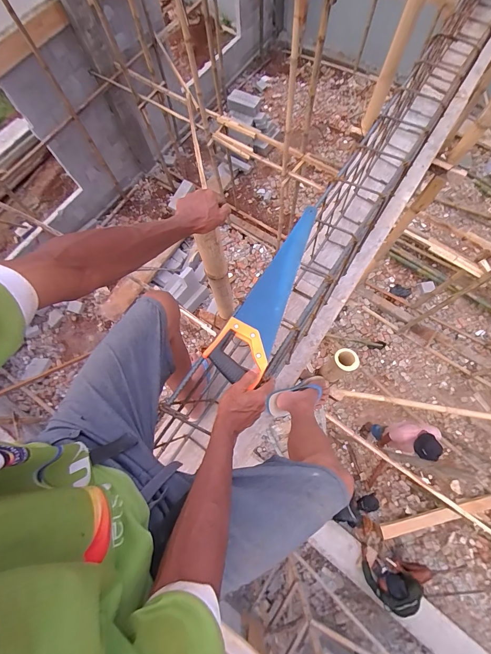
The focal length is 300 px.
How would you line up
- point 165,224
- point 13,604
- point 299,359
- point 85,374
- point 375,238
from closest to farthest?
1. point 13,604
2. point 165,224
3. point 85,374
4. point 299,359
5. point 375,238

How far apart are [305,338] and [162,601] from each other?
2.975 ft

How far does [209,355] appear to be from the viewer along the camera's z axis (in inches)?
23.43

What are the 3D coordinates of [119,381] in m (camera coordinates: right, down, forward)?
(-0.231, 0.099, 0.575)

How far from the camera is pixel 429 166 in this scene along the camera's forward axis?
57.59 inches

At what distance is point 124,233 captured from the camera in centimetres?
42.4

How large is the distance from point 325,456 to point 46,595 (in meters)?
0.55

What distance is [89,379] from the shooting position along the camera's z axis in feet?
1.84

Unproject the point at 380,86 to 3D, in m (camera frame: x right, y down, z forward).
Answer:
(0.667, -1.187, 1.429)

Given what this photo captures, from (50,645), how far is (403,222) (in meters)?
2.26

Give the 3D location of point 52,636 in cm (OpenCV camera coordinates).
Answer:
(-10.9, 17.6, 18.4)

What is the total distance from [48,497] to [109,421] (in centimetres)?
26.2

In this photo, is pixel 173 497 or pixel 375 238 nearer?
pixel 173 497

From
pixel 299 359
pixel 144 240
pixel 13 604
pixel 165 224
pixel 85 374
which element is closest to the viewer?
pixel 13 604

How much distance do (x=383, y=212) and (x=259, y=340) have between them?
39.07 inches

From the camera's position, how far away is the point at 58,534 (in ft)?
0.89

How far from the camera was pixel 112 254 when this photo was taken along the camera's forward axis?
405 millimetres

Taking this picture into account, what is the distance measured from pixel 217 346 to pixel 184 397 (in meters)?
0.20

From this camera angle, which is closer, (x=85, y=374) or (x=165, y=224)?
(x=165, y=224)

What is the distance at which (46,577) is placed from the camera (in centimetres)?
20.1

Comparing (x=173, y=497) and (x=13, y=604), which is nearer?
(x=13, y=604)

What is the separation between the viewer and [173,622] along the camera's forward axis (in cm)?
29.7

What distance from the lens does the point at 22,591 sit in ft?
0.61
